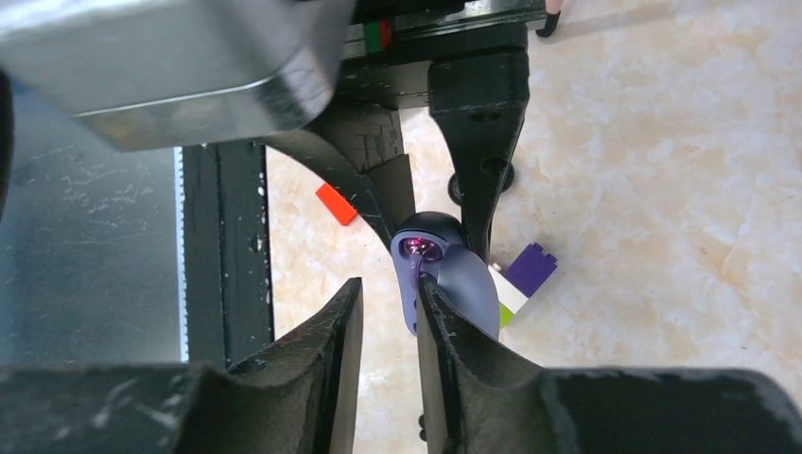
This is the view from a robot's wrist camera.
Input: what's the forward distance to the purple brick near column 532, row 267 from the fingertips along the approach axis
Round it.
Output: 13 cm from the fingertips.
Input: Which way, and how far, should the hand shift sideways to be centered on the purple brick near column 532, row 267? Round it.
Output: Around 12 cm right.
